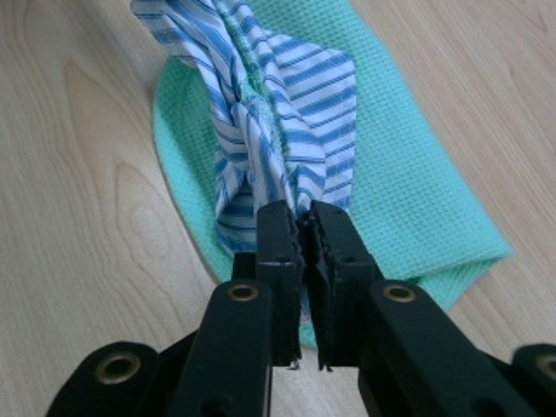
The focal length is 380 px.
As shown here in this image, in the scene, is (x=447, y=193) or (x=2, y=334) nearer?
(x=2, y=334)

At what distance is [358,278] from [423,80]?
17.1cm

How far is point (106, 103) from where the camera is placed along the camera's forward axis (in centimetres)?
16.5

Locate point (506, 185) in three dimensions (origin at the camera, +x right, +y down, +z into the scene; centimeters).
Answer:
(11.8, -1.2, 19.7)

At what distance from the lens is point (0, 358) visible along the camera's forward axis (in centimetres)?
12.4

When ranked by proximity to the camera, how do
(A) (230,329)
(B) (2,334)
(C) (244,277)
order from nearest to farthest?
(A) (230,329)
(C) (244,277)
(B) (2,334)

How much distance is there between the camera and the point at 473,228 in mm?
163

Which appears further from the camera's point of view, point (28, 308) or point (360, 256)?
point (28, 308)

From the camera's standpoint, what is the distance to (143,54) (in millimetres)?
178

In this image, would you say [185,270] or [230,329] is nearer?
[230,329]

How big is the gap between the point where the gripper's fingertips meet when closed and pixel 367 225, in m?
0.060

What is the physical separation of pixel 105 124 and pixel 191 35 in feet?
0.220

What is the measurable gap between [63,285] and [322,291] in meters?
0.104

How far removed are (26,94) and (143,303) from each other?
0.104m

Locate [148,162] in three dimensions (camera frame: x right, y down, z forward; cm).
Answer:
(-5.5, -2.0, 16.0)

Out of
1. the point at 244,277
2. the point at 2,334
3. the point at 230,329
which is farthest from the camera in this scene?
the point at 2,334

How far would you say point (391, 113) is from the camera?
17.1 cm

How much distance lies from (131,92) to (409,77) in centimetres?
14.6

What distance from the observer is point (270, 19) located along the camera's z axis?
0.564 feet

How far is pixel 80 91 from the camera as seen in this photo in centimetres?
16.5

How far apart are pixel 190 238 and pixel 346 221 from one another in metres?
0.078

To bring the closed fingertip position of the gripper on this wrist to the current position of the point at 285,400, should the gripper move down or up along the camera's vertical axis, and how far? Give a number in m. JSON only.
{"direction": "down", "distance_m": 0.062}

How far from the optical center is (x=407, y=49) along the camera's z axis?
217 mm

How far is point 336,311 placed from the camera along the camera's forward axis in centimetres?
7.7

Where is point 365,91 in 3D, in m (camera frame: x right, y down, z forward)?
(0.040, -0.053, 0.172)

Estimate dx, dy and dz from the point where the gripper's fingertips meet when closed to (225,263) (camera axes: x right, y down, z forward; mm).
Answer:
(-26, 13, 35)

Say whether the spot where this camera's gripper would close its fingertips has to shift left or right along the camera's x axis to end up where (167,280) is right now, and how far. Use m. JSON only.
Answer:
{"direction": "left", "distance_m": 0.048}
